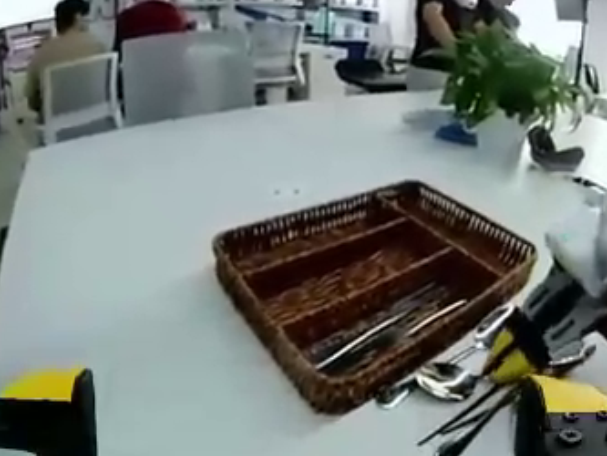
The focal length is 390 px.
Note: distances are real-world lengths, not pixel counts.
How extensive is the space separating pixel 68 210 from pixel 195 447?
0.49 meters

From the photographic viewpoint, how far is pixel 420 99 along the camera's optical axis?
1364 millimetres

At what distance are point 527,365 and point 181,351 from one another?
33.5 cm

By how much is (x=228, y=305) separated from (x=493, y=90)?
731 millimetres

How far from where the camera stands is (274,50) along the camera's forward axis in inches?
109.38

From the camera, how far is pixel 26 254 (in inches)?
18.14

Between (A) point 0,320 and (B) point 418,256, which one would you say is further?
(B) point 418,256

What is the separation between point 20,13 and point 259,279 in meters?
3.67

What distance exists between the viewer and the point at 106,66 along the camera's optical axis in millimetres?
1653

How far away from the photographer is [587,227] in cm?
25.4

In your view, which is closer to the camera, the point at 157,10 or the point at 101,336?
the point at 101,336

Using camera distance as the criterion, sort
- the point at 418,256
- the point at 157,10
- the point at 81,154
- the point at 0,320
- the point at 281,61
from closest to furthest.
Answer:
the point at 0,320 → the point at 418,256 → the point at 81,154 → the point at 157,10 → the point at 281,61

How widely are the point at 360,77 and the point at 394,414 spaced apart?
197.8cm

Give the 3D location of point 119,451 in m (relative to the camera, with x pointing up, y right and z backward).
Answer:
(-0.189, -0.151, -0.253)

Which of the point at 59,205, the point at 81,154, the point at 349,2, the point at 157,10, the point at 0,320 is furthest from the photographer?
the point at 349,2

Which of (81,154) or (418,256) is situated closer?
(418,256)

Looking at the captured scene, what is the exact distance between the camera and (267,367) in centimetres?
35.3

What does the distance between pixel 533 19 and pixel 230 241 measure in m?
5.36

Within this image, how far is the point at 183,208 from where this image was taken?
603 millimetres

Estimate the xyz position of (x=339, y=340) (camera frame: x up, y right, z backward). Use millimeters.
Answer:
(-114, 36, -377)

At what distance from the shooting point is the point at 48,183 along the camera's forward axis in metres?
0.67

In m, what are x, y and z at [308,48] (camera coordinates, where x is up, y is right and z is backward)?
(1.509, 0.042, -2.995)

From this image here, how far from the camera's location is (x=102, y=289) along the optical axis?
16.67 inches
